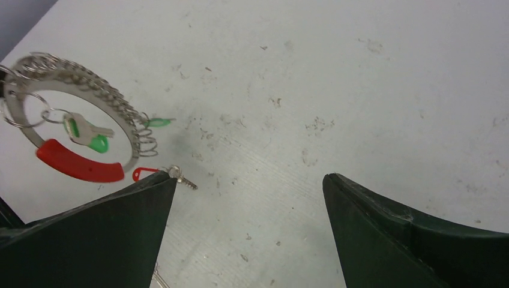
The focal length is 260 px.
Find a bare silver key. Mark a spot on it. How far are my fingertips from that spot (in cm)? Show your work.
Where the fingertips would meet: pixel (247, 175), depth: about 14.9 cm
Bare silver key: pixel (89, 131), depth: about 19.3 cm
Forward = object depth - fingertip depth = 19.3 - 14.9 = 4.4 cm
Right of the fingertips: about -11.9 cm
Down from the fingertips: about -2.7 cm
Total distance = sqrt(forward^2 + right^2 + down^2) = sqrt(4.4^2 + (-11.9)^2 + (-2.7)^2) = 13.0 cm
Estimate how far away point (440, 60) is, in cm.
34.6
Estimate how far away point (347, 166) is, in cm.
32.6
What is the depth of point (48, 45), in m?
0.491
